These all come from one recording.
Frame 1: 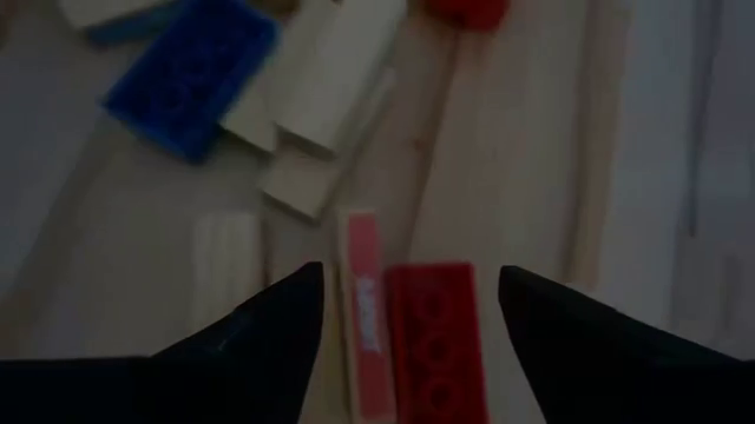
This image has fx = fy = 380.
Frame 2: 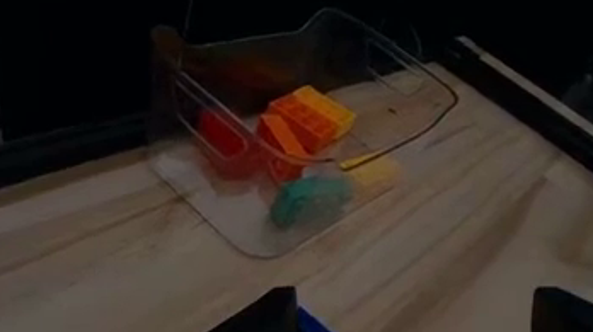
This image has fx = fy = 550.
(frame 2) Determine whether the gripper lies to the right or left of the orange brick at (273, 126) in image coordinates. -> right
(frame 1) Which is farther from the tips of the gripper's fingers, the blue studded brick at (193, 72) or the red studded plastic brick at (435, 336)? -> blue studded brick
